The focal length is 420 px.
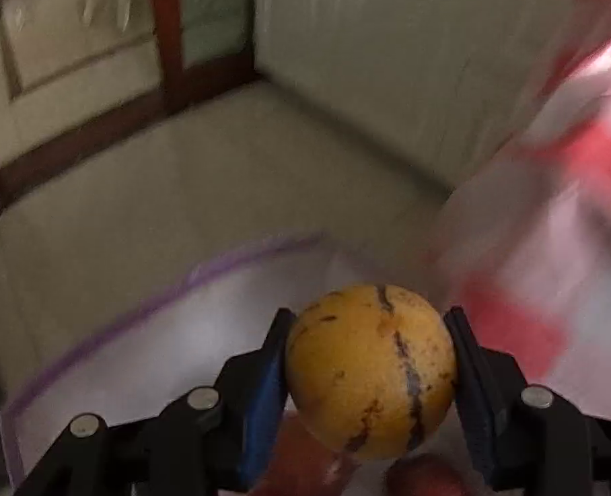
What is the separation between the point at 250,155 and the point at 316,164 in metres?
0.20

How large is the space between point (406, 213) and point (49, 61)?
1.91 m

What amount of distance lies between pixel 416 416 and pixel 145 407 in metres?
0.25

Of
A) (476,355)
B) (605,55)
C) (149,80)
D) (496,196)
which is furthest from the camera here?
(149,80)

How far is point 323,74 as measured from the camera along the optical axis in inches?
44.86

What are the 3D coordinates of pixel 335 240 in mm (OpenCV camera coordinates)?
(18, -5, 255)

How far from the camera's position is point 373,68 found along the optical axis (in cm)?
97.7

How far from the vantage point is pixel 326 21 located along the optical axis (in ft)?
3.32

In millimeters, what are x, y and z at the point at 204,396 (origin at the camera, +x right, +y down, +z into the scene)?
(-22, 31, 82)

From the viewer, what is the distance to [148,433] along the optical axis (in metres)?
0.08

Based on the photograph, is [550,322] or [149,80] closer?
[550,322]

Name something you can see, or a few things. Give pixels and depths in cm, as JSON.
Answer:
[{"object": "yellow fruit", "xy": [371, 381], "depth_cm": 8.5}, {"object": "white bin", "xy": [119, 334], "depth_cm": 21.9}]

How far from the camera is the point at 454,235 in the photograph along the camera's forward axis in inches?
7.16

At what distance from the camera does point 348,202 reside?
109.3 centimetres

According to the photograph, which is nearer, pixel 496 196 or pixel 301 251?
pixel 496 196

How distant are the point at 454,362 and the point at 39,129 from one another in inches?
66.45

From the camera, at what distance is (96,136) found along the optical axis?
1.26 metres

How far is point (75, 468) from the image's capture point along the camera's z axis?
0.196 ft
